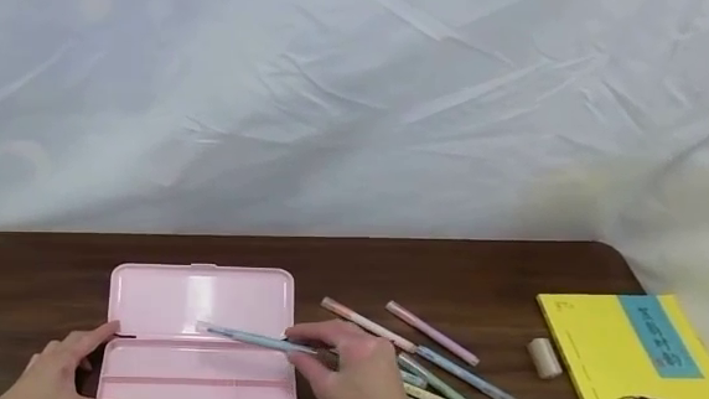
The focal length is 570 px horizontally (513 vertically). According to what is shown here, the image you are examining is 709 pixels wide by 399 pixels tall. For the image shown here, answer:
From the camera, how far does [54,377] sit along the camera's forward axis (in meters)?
0.468

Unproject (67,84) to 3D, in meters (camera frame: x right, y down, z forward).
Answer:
(-0.269, -0.124, 0.519)

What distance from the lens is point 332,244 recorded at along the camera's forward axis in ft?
2.568

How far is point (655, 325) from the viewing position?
74.0 centimetres

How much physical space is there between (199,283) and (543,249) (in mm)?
490

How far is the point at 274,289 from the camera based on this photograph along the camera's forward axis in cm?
61.0

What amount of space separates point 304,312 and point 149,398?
0.668 ft

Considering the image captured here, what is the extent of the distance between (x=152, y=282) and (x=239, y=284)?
94 mm

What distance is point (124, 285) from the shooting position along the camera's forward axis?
577 mm

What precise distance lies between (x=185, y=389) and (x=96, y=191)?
11.07 inches

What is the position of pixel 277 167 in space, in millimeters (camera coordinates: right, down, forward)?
(-86, -40, 644)

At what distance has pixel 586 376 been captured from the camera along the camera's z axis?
0.666 metres

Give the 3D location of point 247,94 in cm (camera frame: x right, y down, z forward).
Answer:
(-10.0, -10.8, 54.3)

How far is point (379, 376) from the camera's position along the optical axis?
46.5 centimetres

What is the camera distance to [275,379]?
22.37 inches

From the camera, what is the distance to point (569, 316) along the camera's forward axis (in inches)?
28.37
